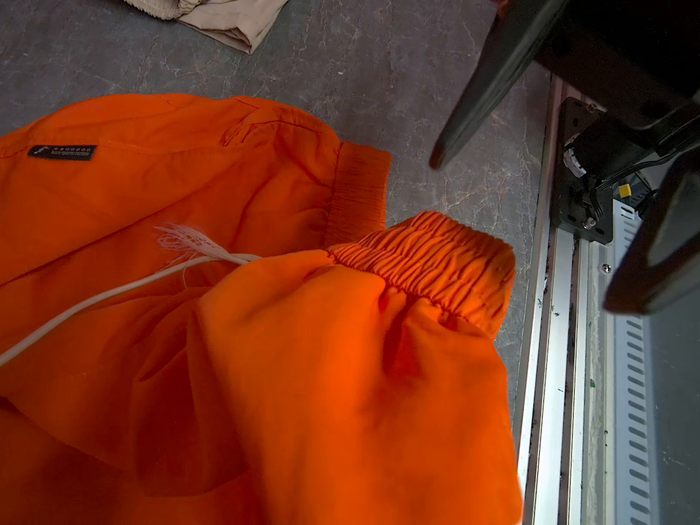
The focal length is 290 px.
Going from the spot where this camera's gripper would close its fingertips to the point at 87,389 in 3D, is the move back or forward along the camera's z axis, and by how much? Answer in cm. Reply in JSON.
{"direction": "forward", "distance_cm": 7.9}

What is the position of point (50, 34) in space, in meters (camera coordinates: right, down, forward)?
(-0.311, -0.220, 0.298)

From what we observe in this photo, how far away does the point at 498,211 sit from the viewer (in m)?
0.334

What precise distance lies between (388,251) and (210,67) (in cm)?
33.2

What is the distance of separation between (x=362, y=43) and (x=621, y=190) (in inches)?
14.76

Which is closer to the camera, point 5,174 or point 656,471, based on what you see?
point 5,174

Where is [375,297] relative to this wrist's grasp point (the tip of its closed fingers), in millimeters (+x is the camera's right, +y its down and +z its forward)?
(11, -39, 8)

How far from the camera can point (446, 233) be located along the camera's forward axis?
0.122 metres

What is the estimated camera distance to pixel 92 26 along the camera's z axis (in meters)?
0.311

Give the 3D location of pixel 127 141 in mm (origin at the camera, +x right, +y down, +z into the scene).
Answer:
(-180, -92, 236)

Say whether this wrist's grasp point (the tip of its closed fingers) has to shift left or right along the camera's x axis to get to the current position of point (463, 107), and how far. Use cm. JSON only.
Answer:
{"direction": "right", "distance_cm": 3.4}

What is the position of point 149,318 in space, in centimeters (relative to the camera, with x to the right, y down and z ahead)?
(-13.7, 3.6, 20.0)

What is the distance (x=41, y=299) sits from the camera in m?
0.211

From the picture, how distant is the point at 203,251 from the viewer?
0.239 metres

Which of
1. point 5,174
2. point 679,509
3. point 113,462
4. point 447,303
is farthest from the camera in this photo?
point 679,509

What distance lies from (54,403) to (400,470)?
0.688ft

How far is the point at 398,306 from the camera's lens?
0.102 meters

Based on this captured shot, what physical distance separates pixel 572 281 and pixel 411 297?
12.26 inches

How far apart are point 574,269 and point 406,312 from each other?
0.324m

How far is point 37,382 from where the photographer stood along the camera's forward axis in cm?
17.1

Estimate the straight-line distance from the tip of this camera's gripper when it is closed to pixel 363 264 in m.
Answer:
0.055

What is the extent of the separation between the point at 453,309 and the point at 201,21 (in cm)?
42.0

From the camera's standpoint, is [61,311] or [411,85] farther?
[411,85]

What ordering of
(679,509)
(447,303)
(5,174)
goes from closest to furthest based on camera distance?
(447,303), (5,174), (679,509)

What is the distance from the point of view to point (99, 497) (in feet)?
0.548

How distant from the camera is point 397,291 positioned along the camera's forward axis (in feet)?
0.350

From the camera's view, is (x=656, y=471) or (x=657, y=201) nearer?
(x=657, y=201)
